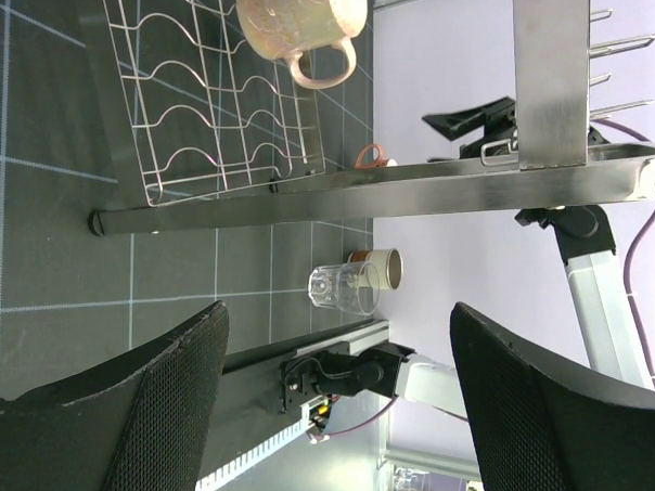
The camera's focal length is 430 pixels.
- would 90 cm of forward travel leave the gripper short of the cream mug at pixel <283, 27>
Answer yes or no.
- No
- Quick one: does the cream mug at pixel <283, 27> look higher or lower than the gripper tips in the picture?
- In the picture, the cream mug at pixel <283, 27> appears higher than the gripper tips.
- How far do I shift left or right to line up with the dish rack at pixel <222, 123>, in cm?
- Something like 14.0 cm left.
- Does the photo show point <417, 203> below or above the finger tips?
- In the photo, point <417, 203> is above the finger tips.
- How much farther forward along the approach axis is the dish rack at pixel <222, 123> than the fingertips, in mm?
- 362 mm from the fingertips.
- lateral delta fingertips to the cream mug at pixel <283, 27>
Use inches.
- Just about 2.4 in left.
